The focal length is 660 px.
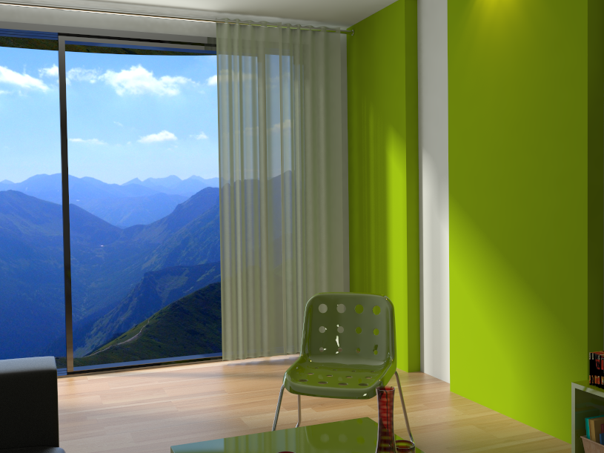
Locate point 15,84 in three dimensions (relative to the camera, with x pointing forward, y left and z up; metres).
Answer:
(10.07, 4.45, 2.20)

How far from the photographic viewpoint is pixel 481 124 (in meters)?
3.87

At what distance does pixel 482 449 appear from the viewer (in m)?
3.24

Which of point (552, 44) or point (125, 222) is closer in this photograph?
point (552, 44)

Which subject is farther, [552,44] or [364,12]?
[364,12]

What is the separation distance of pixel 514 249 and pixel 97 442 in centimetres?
244

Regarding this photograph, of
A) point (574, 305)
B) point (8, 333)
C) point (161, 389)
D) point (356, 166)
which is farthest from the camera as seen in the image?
point (8, 333)

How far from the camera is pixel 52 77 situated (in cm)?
1030

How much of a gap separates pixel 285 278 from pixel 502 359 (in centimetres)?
191

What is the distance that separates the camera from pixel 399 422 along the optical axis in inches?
144

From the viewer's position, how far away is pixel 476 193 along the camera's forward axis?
3.93 m

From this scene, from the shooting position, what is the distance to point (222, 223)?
4956 millimetres

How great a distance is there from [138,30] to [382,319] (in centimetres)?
290

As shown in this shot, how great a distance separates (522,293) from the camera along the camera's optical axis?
3.60m

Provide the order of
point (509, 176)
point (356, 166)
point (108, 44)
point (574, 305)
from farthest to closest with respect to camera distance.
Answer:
point (356, 166) → point (108, 44) → point (509, 176) → point (574, 305)

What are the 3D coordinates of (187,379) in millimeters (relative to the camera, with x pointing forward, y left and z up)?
(4553, 795, -1062)

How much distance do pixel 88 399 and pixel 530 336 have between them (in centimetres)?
267

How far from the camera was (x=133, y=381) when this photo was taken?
4.50m

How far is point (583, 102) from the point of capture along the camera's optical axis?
10.4ft

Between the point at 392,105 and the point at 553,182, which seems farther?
the point at 392,105

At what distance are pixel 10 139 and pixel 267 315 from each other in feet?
22.5

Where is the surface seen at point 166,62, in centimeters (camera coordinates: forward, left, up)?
(1082, 225, 272)

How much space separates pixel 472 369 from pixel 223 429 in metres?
1.55
